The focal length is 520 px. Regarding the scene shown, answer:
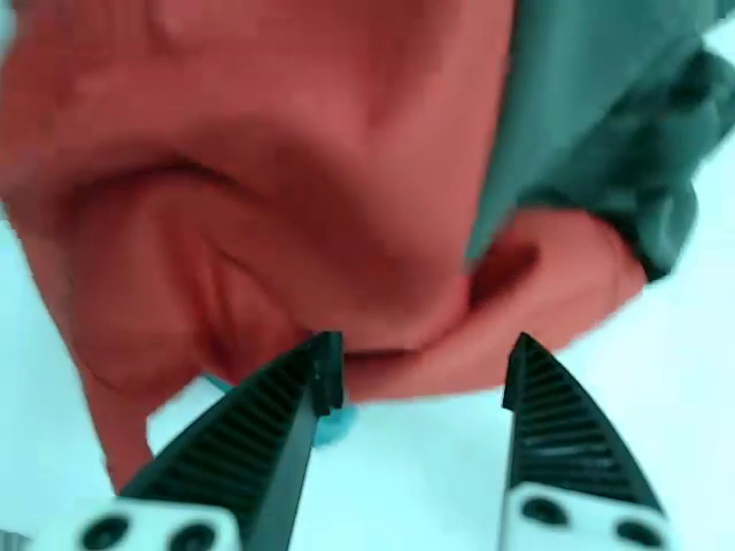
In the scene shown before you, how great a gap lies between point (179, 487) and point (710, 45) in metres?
0.217

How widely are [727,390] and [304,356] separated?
19.8cm

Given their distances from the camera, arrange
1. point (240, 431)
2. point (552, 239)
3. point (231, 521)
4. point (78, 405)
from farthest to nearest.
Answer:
point (78, 405), point (552, 239), point (240, 431), point (231, 521)

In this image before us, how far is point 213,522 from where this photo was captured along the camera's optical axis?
0.072 meters

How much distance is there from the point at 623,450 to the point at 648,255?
0.115m

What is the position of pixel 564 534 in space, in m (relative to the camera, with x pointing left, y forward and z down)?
(-0.027, 0.071, 0.035)

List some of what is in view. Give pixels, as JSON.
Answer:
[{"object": "red shirt", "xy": [265, 195]}, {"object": "grey shirt", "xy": [597, 115]}]

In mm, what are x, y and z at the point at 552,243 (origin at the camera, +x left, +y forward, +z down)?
(-59, 165, -10)

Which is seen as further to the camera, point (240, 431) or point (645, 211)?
point (645, 211)

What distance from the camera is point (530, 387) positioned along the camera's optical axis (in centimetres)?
10.5

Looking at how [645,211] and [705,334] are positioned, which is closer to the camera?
[645,211]

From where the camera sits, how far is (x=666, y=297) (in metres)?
0.213

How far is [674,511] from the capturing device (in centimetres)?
23.9

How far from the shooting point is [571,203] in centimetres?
17.6

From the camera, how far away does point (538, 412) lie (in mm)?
98

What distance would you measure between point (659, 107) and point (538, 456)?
0.133m

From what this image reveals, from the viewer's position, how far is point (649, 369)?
221mm

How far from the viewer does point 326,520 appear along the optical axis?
0.261m
